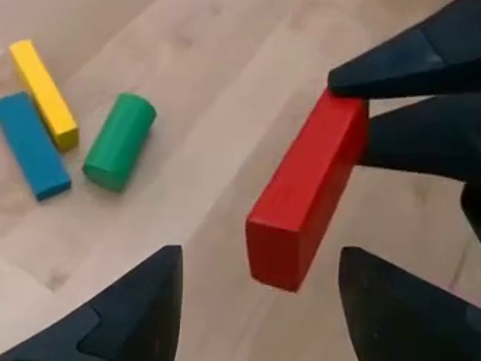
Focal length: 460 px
Question: When listing objects in order starting from the image's right edge, does the yellow bar @ (44, 92) come before or after the gripper?
Answer: After

Question: To pan the camera from the yellow bar @ (44, 92) toward the green cylinder @ (117, 141), which way should it turn, right or left?
Answer: Right

Question: For a viewer looking at a mirror reflection of this photo, which item sits on the left-hand side, the green cylinder @ (117, 141) or the blue bar @ (30, 145)?
Answer: The green cylinder

